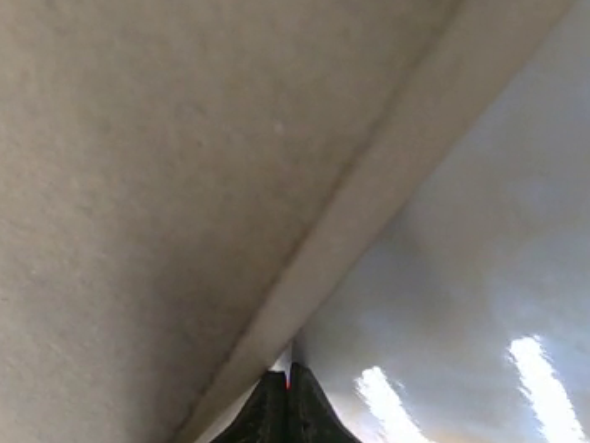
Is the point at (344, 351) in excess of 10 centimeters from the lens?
Yes
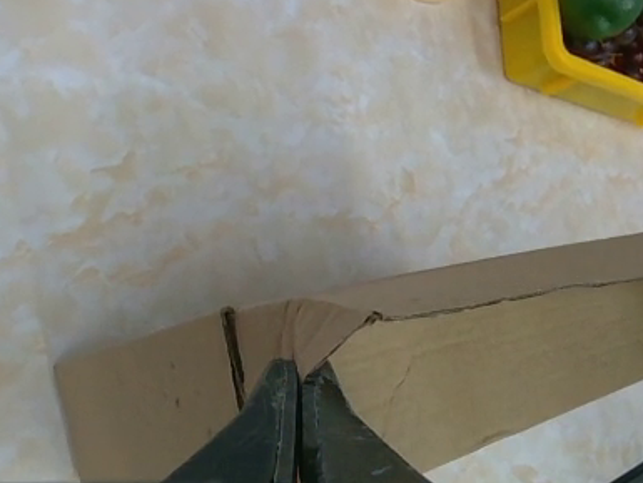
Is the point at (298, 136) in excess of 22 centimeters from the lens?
Yes
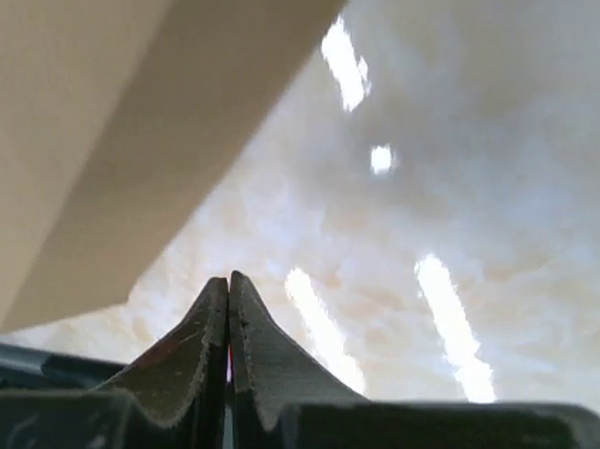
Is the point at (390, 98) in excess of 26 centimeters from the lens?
No
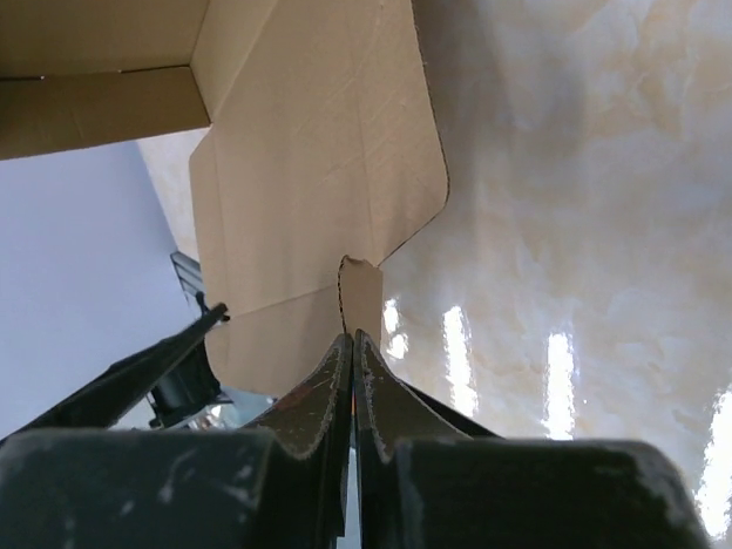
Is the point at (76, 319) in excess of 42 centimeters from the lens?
Yes
